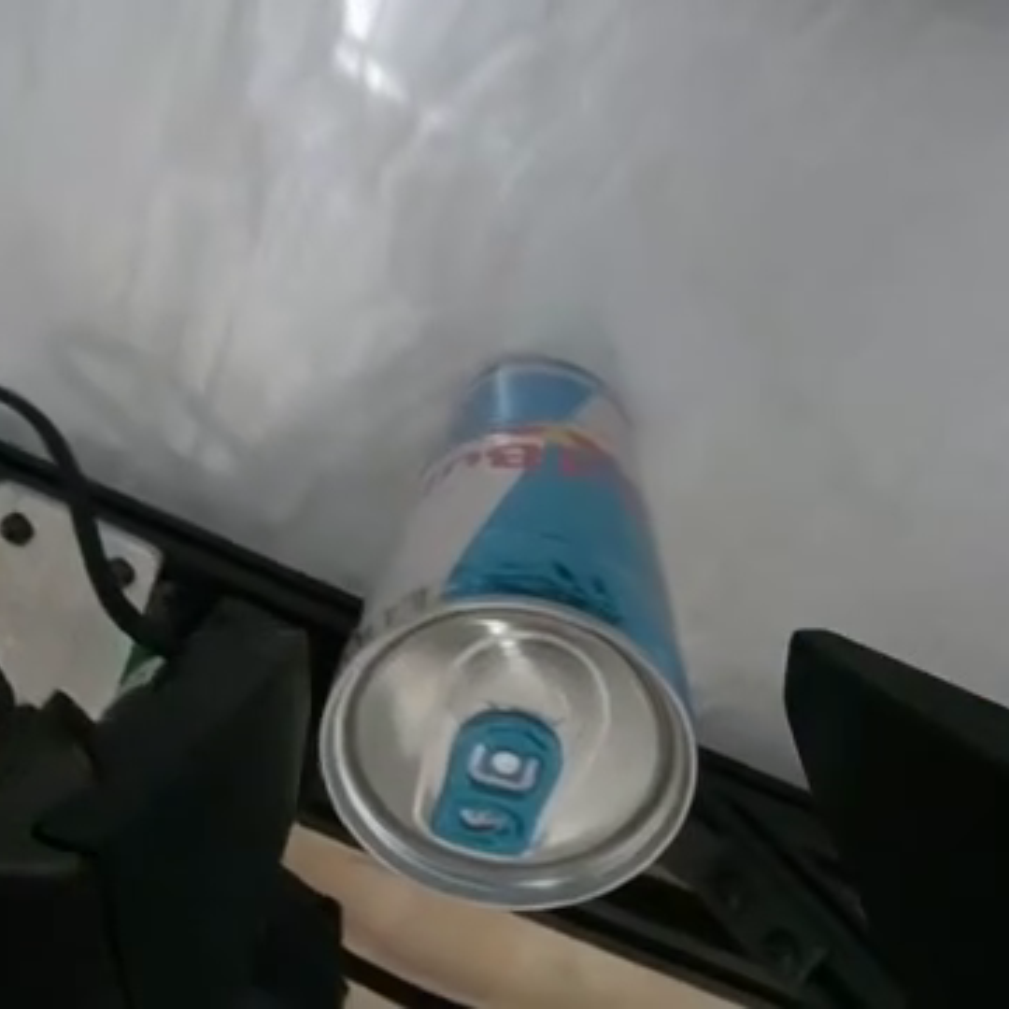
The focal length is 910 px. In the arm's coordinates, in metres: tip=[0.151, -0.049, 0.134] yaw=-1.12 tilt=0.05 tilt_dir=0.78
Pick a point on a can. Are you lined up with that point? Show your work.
Can: pixel (508, 758)
Where the gripper would land: (539, 600)
Error right in the image ≈ -0.004 m
Error up in the image ≈ -0.025 m
Image right, in the arm's axes = (cos(yaw), sin(yaw)) = (cos(-1.12), sin(-1.12)) = (0.436, -0.900)
Image up, in the arm's axes = (-sin(yaw), cos(yaw)) = (0.900, 0.436)
Move = error right * image right + error up * image up = -0.004 * (0.436, -0.900) + (-0.025) * (0.900, 0.436) = (-0.024, -0.007) m
New position = tip + move = (0.151, -0.049) + (-0.024, -0.007) = (0.127, -0.056) m
Length of the move = sqrt((-0.024)^2 + (-0.007)^2) = 0.025 m
Lined up (within 0.02 m)? 0.025 >= 0.02, so no
